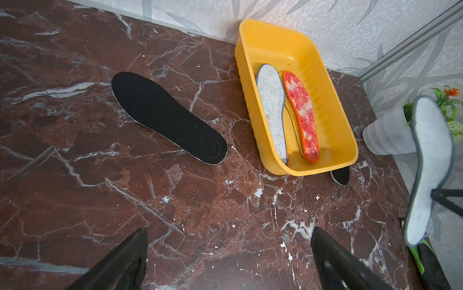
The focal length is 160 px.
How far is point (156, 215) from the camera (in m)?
0.249
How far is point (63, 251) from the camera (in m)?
0.201
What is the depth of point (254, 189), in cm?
32.4
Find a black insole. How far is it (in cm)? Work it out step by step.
Pixel: (145, 101)
Endpoints: (113, 77), (223, 159)
Size in the image = sqrt((223 - 113)^2 + (159 - 77)^2) = 137 px
Real size: about 23.7 cm
Distance = focal length * real size / size in the image = 160 * 23.7 / 137 = 27.7 cm
